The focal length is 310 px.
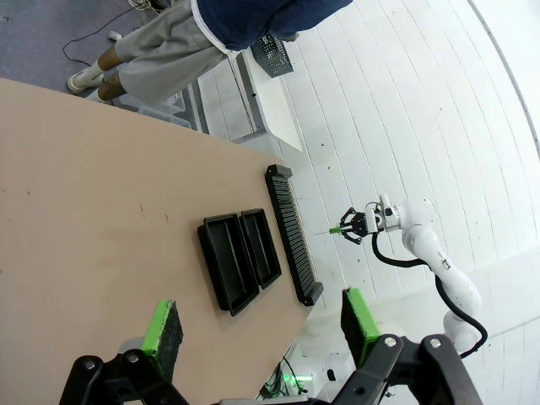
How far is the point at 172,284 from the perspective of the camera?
0.46m

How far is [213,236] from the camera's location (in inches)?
23.84

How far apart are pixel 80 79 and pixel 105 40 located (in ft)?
1.78

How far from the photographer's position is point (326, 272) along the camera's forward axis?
210.6 cm

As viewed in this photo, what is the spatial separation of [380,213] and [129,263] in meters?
0.74

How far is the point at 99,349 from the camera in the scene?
11.48 inches

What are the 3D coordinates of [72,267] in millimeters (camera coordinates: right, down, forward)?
(-225, 71, 298)

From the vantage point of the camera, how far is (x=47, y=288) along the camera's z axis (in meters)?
0.26

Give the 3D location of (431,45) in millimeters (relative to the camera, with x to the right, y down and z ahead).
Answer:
(1162, -1139, 1746)

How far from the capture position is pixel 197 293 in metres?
0.50

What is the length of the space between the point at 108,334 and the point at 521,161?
231.2cm

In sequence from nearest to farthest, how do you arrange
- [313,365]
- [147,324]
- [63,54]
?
[147,324] < [313,365] < [63,54]

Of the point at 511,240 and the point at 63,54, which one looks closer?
the point at 63,54

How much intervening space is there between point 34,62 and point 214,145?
119.8cm

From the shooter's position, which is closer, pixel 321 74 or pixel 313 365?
pixel 313 365

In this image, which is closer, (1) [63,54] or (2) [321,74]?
(1) [63,54]

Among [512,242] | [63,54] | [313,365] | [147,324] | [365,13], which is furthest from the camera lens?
[365,13]

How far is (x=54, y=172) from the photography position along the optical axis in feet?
1.00

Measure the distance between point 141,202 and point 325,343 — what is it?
206.3cm

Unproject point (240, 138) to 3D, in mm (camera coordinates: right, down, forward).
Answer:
(-142, -352, 1568)

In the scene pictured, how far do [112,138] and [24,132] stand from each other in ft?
0.50

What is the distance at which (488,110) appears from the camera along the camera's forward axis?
5.316 ft

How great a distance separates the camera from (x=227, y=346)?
1.756ft
